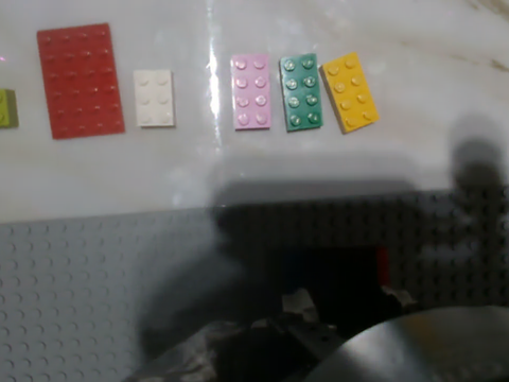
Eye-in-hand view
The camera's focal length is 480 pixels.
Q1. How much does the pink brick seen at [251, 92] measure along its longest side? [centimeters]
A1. Roughly 3.2 cm at its longest.

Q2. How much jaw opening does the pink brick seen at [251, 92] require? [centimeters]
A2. Something like 1.6 cm.

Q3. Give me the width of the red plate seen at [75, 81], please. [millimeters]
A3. Just about 32 mm.

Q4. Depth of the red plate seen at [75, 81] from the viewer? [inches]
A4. Roughly 8.5 in from the viewpoint.

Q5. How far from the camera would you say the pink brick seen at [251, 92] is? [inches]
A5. Somewhere near 8.4 in.

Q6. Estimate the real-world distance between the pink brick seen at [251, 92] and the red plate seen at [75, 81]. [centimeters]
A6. About 7.9 cm.

